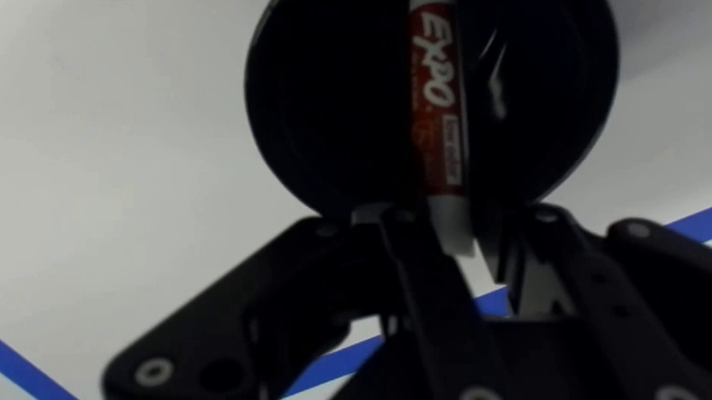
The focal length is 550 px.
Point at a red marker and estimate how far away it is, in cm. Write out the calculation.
Pixel: (437, 89)
Edge pixels: (412, 107), (463, 104)
Size in pixels = sqrt((463 - 412)**2 + (107 - 104)**2) = 51 px
Physical size ~ 1.5 cm
Distance = focal length * physical size / size in pixels = 550 * 1.5 / 51 = 16.2 cm
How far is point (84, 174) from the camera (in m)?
0.28
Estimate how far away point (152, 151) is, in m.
0.27
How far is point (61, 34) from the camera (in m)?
0.24
